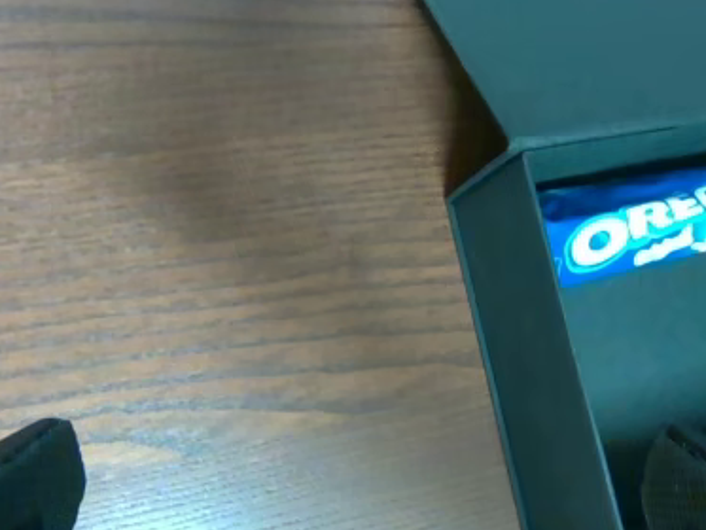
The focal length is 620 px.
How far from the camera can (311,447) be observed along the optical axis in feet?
0.955

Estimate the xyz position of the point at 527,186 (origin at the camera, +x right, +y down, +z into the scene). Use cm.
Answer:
(7.0, -3.2, 24.4)

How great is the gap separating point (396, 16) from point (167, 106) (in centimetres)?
13.3

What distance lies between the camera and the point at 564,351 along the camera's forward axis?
0.240 m

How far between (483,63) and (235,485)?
0.727ft

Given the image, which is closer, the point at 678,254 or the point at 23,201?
the point at 23,201

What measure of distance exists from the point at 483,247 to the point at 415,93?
94mm

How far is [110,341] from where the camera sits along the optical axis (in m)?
0.281

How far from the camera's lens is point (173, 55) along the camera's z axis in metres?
0.304

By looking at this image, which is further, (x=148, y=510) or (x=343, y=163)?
(x=343, y=163)

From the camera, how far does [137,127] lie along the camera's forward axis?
29.6 centimetres

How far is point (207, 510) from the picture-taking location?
0.279 meters

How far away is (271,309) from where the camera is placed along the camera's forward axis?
29.6cm

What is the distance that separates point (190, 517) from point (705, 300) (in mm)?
291

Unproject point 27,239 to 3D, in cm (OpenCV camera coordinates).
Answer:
(-14.9, -1.2, 28.0)

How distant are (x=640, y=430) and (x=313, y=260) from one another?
19.3 cm

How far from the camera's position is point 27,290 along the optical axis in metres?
0.277

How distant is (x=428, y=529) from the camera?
0.296 meters

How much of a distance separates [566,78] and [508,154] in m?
0.054

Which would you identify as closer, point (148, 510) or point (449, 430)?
point (148, 510)

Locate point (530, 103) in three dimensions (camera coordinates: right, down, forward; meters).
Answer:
(0.076, -0.069, 0.258)
